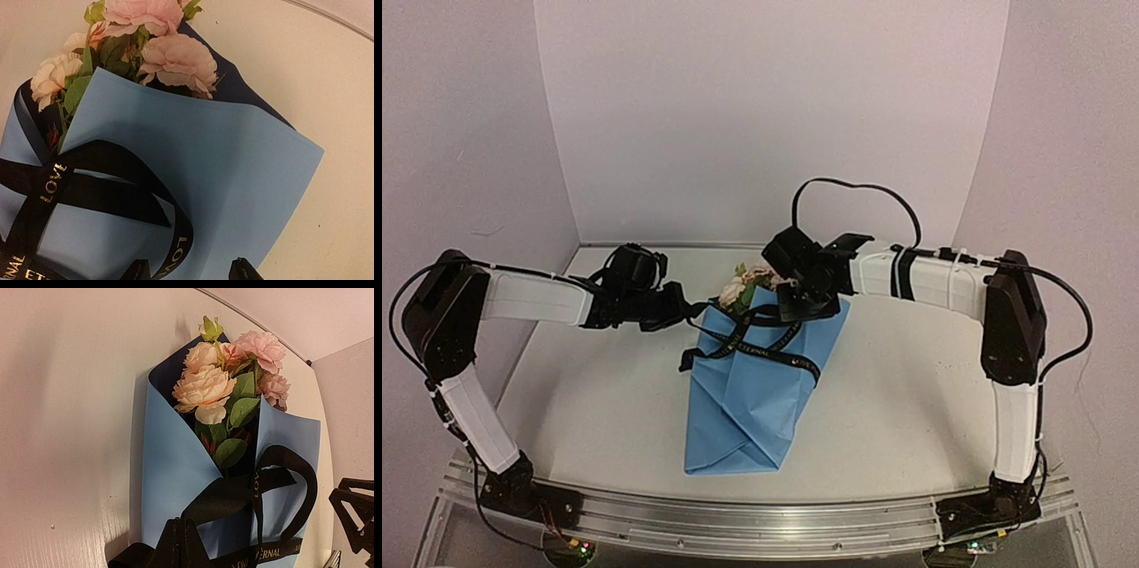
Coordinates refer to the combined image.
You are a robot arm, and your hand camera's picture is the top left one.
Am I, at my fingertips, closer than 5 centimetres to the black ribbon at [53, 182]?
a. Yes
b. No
b. No

